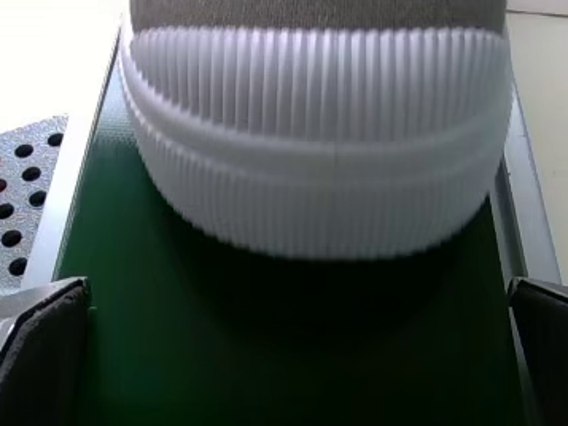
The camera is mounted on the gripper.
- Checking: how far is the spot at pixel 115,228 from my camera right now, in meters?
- 0.12 meters
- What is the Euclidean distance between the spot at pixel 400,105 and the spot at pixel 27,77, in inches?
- 7 inches
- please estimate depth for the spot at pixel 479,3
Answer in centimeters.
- 9 centimeters
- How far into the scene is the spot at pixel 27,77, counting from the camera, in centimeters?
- 23 centimeters
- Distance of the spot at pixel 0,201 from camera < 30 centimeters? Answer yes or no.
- yes
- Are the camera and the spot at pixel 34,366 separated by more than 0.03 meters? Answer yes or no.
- yes
